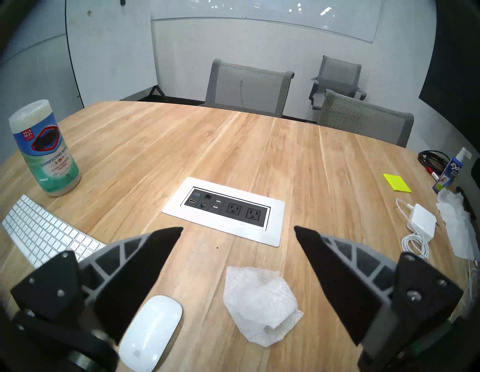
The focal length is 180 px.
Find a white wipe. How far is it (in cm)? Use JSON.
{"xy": [259, 300], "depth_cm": 22.7}
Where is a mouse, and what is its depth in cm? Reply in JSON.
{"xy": [147, 336], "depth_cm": 20.0}
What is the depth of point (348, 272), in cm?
6.4
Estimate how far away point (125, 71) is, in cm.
189.7
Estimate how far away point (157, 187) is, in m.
0.424
